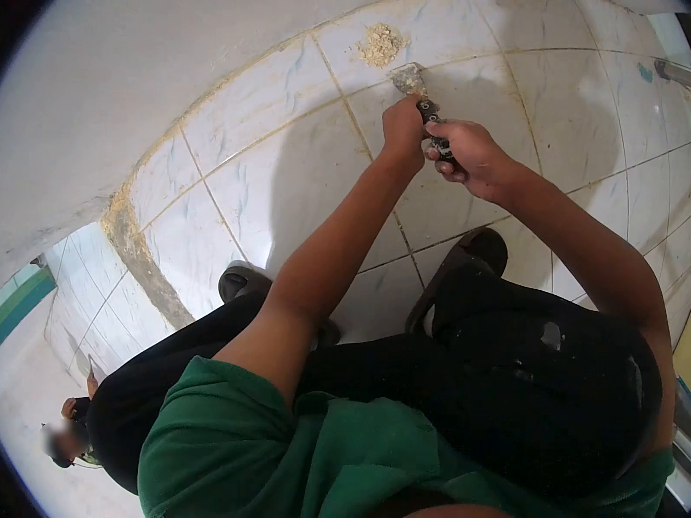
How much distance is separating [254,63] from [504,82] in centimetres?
42.6

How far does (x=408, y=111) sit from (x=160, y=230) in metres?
0.551

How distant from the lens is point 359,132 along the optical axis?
39.1 cm

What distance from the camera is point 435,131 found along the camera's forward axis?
0.844ft

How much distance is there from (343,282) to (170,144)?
17.23 inches

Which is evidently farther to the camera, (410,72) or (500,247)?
(500,247)

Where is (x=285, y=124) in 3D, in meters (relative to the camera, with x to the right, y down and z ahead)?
(-0.103, -0.221, 0.393)

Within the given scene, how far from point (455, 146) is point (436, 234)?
0.240 meters

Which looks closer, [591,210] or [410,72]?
[410,72]

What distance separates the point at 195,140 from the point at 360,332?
50.8 centimetres

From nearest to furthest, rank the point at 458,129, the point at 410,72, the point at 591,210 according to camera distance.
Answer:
the point at 458,129 < the point at 410,72 < the point at 591,210

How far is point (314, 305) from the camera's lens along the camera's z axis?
29.3cm

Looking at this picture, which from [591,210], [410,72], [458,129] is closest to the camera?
[458,129]

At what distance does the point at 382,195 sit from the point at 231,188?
0.989 ft

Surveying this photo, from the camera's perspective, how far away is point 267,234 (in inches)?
18.74

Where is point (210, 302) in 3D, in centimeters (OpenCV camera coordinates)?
(-31.9, 10.1, 55.9)

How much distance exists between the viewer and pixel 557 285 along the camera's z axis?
0.475m

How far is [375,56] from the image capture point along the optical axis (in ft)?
1.074

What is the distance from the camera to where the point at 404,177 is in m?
0.304

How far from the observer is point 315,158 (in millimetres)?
415

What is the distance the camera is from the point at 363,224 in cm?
29.5

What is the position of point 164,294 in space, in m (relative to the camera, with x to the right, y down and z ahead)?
(-0.465, 0.089, 0.560)
